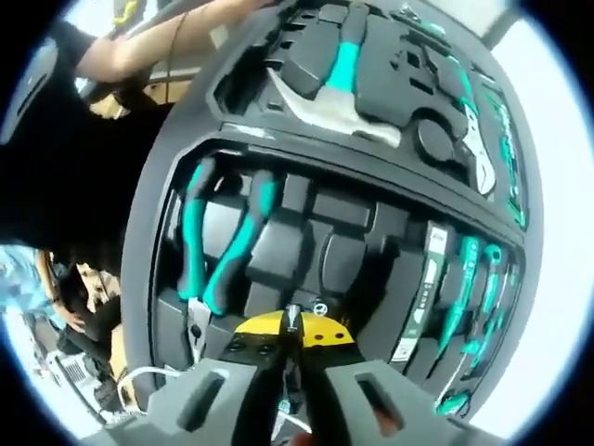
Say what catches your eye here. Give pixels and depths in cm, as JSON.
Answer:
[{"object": "hammer", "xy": [339, 88], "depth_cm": 11.7}, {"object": "toolbox tray", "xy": [334, 200], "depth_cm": 13.7}]

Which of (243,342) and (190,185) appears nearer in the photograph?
(243,342)

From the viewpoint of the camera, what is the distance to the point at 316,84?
0.116m

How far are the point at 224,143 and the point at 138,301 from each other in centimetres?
17.5

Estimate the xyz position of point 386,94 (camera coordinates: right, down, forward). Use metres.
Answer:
(0.069, -0.096, 0.112)

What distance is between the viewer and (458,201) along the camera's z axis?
0.105m

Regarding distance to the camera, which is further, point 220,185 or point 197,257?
point 220,185

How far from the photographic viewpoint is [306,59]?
0.379 feet

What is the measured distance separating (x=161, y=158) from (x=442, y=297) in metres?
0.269

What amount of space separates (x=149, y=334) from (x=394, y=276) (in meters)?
0.180

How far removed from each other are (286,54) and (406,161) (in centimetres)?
12.7

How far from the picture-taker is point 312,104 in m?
0.116

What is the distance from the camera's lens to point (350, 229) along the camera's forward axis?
13.1 cm

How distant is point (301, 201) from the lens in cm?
12.7

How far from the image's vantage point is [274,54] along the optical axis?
135mm

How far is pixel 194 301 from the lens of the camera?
0.110 meters

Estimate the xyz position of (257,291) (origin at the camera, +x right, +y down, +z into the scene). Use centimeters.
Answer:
(-2.4, 4.4, 11.8)
